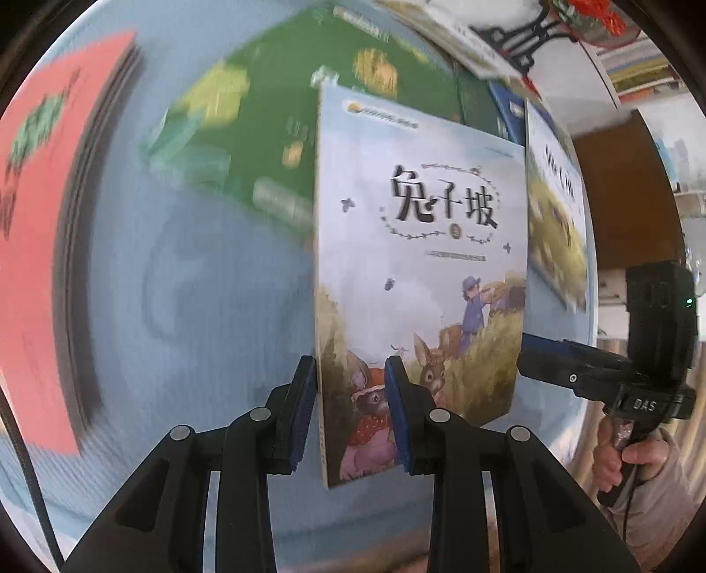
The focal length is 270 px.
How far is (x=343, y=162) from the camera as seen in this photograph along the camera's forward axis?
0.430 feet

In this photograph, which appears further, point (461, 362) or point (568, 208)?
point (568, 208)

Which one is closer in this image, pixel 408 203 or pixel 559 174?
pixel 408 203

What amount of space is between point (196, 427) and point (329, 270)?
0.100 m

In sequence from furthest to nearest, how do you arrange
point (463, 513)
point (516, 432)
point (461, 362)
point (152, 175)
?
point (461, 362)
point (152, 175)
point (516, 432)
point (463, 513)

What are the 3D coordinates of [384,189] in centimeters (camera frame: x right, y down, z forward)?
(1.9, -5.8, 14.0)

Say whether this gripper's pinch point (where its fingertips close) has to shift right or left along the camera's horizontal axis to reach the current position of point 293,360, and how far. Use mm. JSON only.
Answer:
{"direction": "left", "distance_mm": 27}

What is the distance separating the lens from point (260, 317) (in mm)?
118

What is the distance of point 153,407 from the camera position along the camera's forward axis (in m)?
0.094

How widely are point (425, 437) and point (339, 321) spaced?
0.231ft

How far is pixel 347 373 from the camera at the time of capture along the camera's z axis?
0.132 metres

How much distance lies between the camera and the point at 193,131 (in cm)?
10.2

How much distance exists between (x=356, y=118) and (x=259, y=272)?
0.104 meters

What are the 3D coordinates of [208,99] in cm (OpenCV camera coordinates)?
(-7.7, -10.6, 10.3)

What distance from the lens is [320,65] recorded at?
13.1cm

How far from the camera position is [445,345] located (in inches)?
6.25

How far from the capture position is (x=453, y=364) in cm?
16.2

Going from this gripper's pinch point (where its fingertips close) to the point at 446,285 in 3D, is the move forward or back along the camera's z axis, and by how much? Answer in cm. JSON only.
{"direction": "forward", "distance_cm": 2.7}

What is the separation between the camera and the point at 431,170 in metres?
0.151

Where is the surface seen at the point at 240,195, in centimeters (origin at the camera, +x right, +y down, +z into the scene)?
(-5.2, -4.6, 11.4)

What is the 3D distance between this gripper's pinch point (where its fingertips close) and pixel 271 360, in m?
0.038

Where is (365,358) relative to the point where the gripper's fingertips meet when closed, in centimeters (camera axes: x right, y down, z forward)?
(0.8, -0.2, 0.6)

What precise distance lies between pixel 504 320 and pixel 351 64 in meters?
0.217

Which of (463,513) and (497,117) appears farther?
(497,117)

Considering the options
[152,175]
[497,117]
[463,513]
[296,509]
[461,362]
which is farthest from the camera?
[497,117]

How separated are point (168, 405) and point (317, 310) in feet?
0.282

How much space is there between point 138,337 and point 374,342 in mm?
116
